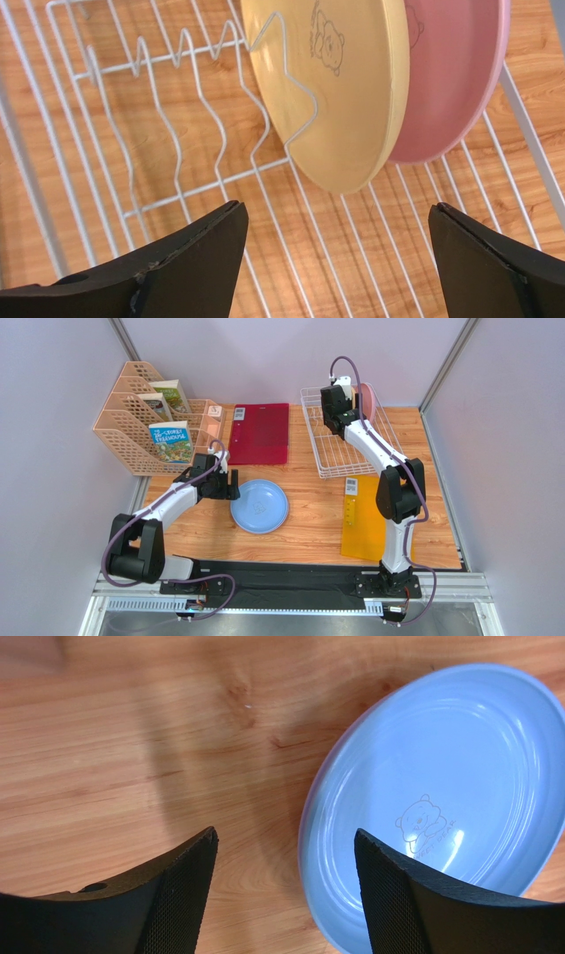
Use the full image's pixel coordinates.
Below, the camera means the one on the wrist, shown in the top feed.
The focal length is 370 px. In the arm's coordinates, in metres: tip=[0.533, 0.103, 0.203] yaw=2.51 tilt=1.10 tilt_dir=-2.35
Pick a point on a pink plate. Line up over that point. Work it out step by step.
Pink plate: at (456, 59)
Spot straight below the gripper: (280, 228)
Error right in the image ≈ 0.085 m
Error up in the image ≈ 0.096 m
Image right, in the arm's axes = (cos(yaw), sin(yaw)) = (cos(2.51), sin(2.51)) = (-0.807, 0.590)
Image up, in the arm's axes = (-sin(yaw), cos(yaw)) = (-0.590, -0.807)
Move = error right * image right + error up * image up = 0.085 * (-0.807, 0.590) + 0.096 * (-0.590, -0.807) = (-0.125, -0.027) m
New position = tip + move = (0.533, 0.103) + (-0.125, -0.027) = (0.408, 0.076) m
Distance to move = sqrt((-0.125)^2 + (-0.027)^2) = 0.128 m
Lined up already (within 0.02 m)? 0.128 >= 0.02, so no
